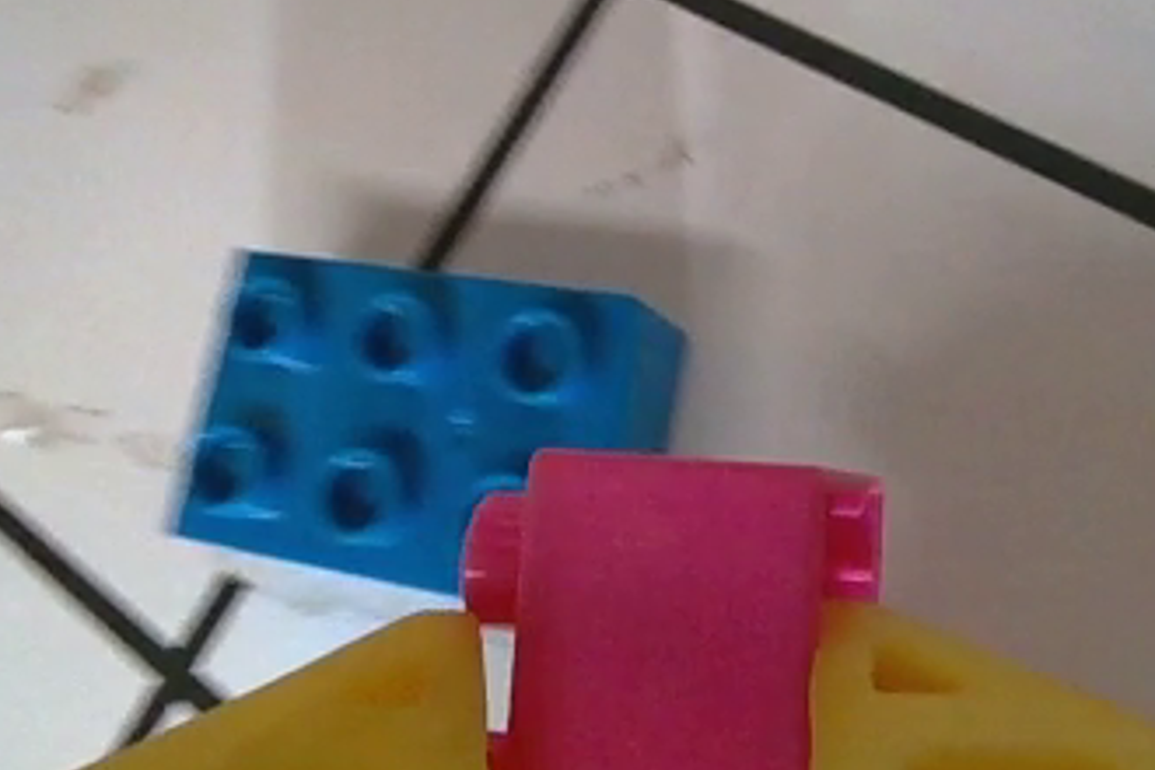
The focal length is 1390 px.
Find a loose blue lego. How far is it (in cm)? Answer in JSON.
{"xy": [411, 397], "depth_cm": 14.1}
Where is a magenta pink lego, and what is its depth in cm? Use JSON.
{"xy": [666, 764], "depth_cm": 7.9}
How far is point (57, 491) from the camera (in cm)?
17.5
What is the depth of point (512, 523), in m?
0.092
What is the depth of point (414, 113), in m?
0.175
